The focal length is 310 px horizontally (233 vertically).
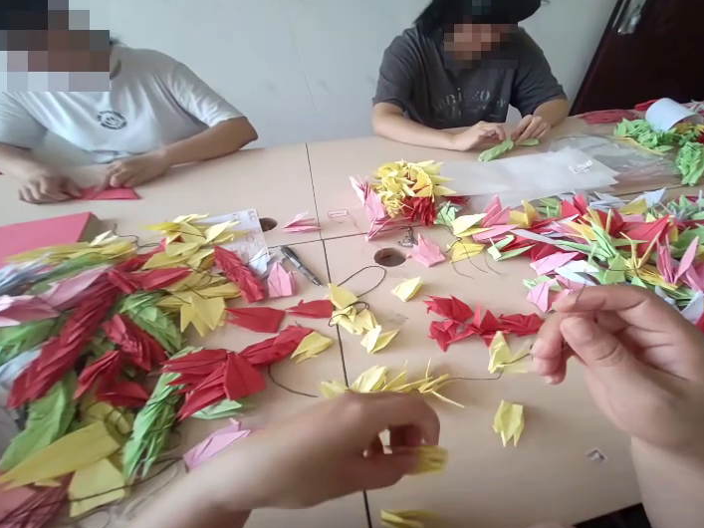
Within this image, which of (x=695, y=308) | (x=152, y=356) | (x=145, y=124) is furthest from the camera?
(x=145, y=124)

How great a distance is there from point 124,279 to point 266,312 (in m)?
0.186

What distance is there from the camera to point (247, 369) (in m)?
0.370

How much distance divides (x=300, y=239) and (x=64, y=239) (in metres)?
0.416

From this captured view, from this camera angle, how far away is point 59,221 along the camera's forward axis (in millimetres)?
727

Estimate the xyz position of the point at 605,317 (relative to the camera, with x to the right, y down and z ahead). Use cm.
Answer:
(13.3, 3.7, 14.2)

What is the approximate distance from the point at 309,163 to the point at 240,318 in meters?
0.539

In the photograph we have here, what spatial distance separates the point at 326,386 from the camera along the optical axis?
35.1 cm

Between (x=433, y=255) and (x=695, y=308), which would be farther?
(x=433, y=255)

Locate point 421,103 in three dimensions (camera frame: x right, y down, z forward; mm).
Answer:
(207, -630, 909)

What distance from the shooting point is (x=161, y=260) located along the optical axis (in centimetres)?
54.4

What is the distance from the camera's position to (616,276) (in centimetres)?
36.2

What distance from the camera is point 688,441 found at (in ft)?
0.374

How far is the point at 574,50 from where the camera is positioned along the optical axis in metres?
1.619

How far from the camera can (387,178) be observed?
2.036 ft

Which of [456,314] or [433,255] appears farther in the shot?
[433,255]

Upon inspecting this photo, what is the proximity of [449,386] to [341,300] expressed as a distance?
0.656ft

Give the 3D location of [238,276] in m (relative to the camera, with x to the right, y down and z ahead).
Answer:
(-0.159, 0.023, 0.496)

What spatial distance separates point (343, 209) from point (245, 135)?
0.475 meters

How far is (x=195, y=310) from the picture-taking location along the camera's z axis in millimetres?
452

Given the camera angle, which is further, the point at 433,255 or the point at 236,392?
the point at 433,255

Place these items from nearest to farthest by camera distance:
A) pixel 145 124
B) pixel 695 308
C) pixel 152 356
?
pixel 695 308 < pixel 152 356 < pixel 145 124

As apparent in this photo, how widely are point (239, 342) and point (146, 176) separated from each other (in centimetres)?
63.8
